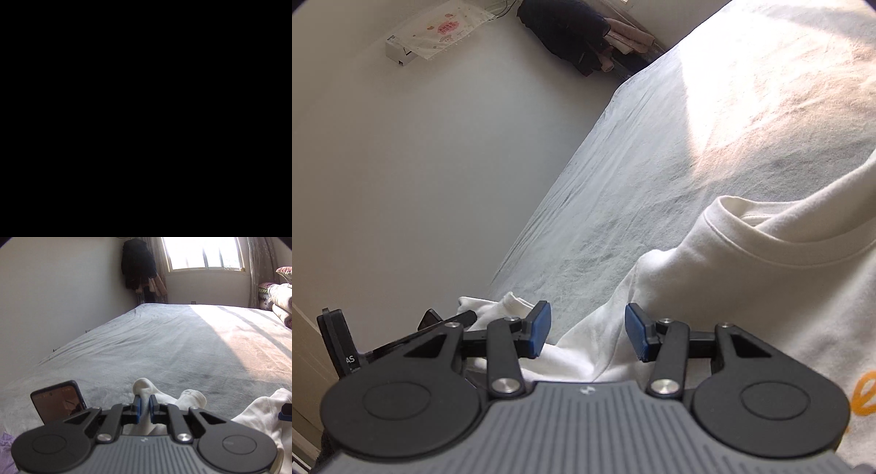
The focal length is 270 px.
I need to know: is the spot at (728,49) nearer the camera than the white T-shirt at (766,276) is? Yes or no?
No
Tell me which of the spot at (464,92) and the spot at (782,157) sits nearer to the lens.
The spot at (782,157)
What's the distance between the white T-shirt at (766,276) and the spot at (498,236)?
Roughly 1.70 metres
